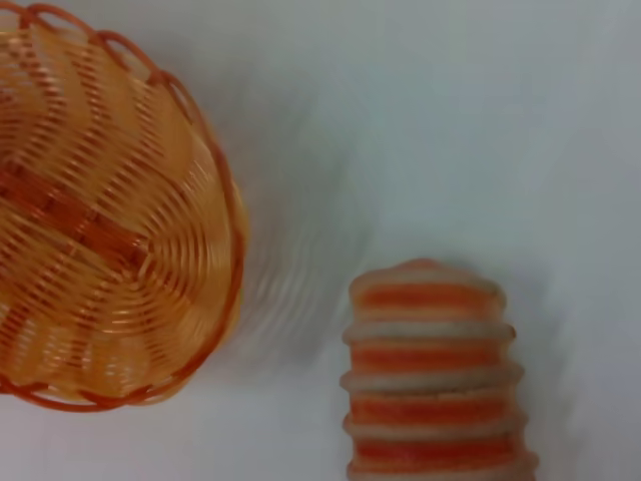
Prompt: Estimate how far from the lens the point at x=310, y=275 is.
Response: approx. 24.1 cm

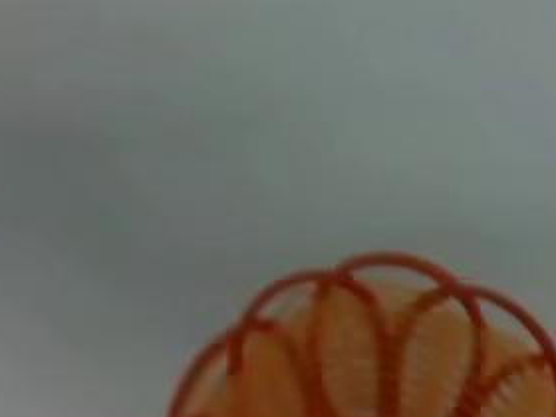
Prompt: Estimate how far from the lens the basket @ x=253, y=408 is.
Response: approx. 31.3 cm

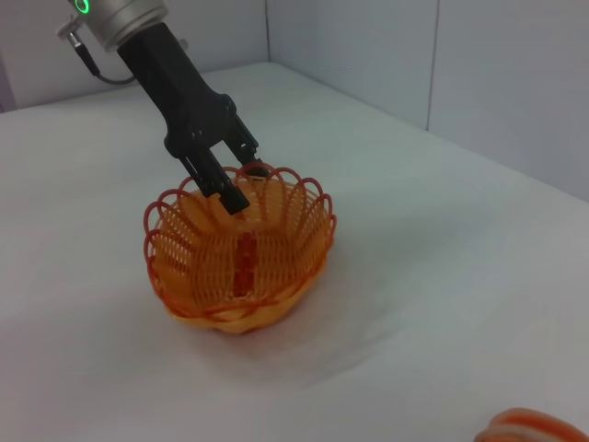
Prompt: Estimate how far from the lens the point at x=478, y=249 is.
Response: approx. 41.9 cm

